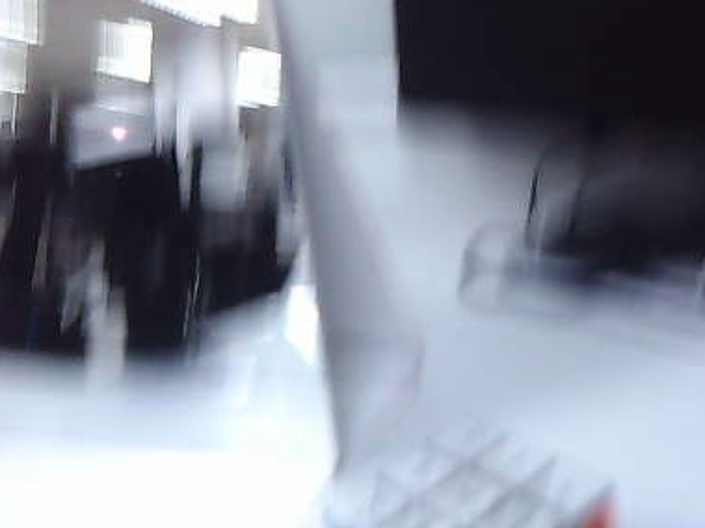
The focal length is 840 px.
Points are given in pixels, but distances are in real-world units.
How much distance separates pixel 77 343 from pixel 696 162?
0.40 meters

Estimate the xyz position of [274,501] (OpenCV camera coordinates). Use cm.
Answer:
(-3.0, 9.3, 33.2)

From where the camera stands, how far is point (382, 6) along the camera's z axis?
649 millimetres

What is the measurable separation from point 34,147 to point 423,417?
0.20 metres

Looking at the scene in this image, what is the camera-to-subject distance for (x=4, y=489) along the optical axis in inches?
14.92

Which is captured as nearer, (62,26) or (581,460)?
(581,460)

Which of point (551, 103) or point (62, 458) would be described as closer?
point (62, 458)

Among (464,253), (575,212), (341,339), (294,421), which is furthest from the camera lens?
(464,253)

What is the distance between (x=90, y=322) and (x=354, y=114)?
1.116 feet

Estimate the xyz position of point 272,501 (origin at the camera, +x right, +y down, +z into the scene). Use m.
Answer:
(-0.031, 0.093, 0.332)

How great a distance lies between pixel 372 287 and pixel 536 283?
12.4cm

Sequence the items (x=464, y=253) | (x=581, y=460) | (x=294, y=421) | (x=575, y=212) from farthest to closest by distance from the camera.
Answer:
(x=464, y=253) > (x=575, y=212) > (x=294, y=421) > (x=581, y=460)

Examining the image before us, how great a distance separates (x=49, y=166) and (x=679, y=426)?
27.9cm

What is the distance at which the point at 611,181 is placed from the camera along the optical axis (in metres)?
0.58

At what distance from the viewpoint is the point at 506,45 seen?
0.52 metres

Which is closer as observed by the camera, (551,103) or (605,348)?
(605,348)

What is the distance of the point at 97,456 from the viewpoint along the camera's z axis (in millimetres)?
390

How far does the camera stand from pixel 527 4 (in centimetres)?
50.0

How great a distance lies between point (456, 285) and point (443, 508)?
0.29 m

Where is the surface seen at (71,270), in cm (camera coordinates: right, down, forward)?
(-12.1, 0.3, 38.4)

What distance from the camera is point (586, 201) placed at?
1.639 feet

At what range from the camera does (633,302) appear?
434 mm

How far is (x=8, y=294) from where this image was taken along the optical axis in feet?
1.29
